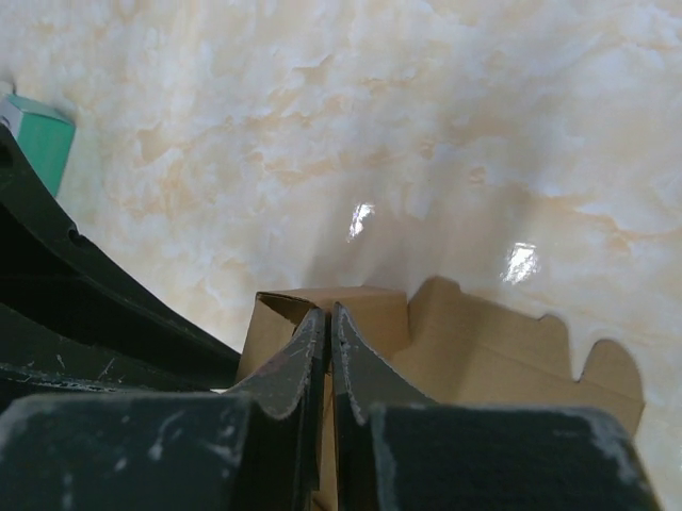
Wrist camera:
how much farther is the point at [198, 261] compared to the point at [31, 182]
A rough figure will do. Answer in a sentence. The additional distance from the camera to the point at [198, 261], beyond the point at [31, 182], is 0.16 meters.
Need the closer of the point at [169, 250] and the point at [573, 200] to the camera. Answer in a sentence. Weighing the point at [169, 250] against the point at [573, 200] for camera distance, the nearer is the point at [573, 200].
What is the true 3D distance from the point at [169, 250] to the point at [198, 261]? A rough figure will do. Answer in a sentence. The distance separating the point at [169, 250] and the point at [198, 261] is roughly 0.03 meters.
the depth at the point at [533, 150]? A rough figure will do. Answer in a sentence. From the viewpoint of this photo, the point at [533, 150] is 0.18 meters away.
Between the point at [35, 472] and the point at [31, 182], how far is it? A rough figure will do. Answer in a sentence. A straight line from the point at [31, 182] to the point at [35, 472] would be 0.13 meters long.
